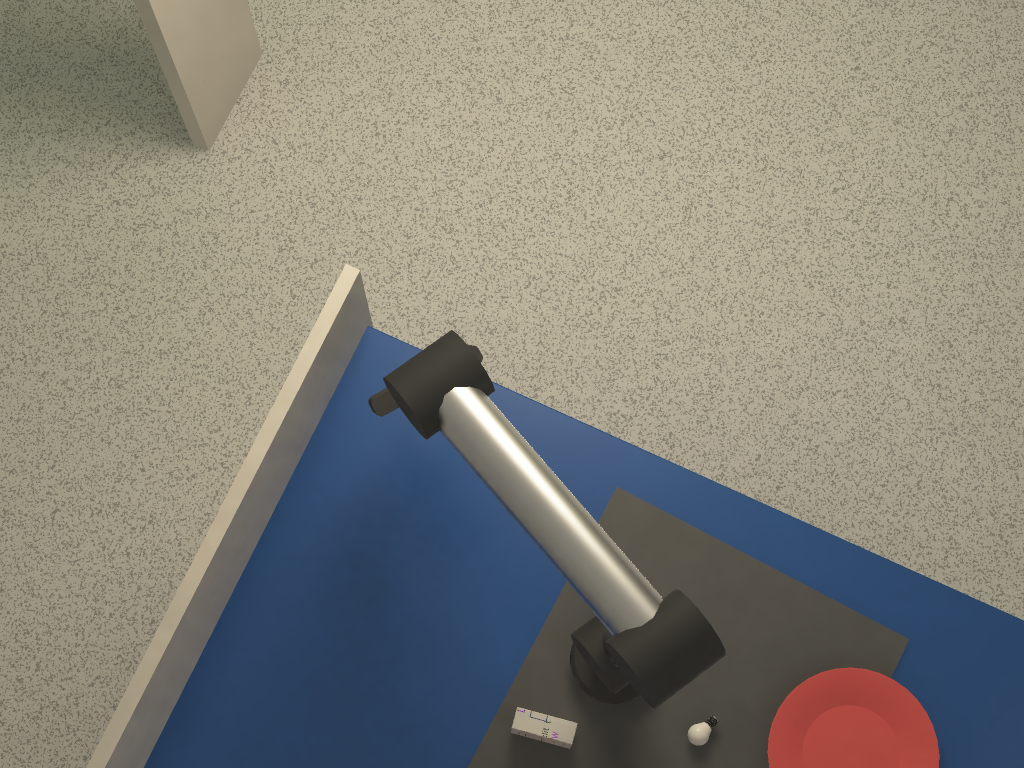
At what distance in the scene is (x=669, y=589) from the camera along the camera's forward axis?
7.861 ft

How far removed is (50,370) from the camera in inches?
123.69

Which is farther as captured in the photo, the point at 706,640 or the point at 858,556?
the point at 858,556

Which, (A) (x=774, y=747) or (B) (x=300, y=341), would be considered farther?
(B) (x=300, y=341)

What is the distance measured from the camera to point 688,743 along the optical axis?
7.689ft

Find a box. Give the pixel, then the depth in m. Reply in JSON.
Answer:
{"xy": [543, 727], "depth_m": 2.272}

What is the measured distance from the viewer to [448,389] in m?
2.04

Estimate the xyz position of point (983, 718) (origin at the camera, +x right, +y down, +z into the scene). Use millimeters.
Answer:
(615, 436, 2357)

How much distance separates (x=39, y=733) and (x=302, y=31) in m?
1.33

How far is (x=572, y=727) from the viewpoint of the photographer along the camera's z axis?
227.2 cm

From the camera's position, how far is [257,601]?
239.1cm

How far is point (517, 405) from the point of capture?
246.3 centimetres

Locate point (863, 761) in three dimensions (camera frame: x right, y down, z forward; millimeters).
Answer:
(454, 487, 2335)

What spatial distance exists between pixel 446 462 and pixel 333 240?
0.88 metres

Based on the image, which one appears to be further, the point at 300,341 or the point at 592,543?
the point at 300,341

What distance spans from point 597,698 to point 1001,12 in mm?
1679

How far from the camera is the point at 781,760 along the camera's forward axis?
2324 millimetres

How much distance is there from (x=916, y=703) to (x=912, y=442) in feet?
2.81
